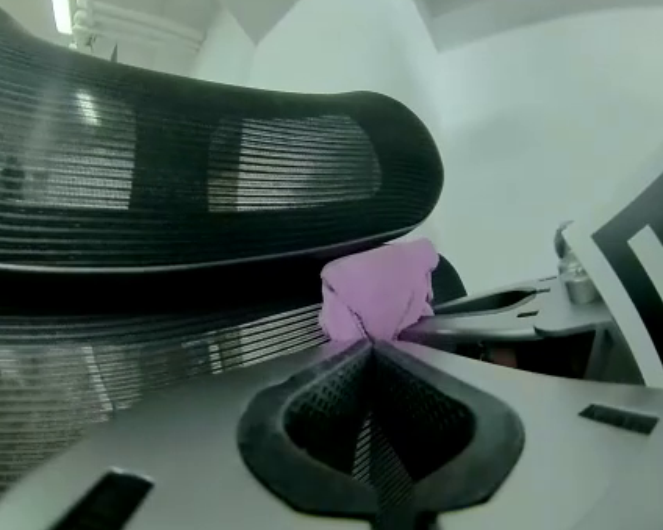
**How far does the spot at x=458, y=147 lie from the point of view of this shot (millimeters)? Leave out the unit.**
340

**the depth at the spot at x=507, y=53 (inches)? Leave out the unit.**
9.2

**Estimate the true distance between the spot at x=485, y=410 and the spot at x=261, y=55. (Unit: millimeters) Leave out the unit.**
741

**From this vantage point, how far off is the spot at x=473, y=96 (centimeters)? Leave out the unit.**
30.0

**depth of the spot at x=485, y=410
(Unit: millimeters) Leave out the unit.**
54

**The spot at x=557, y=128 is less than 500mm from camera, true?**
yes

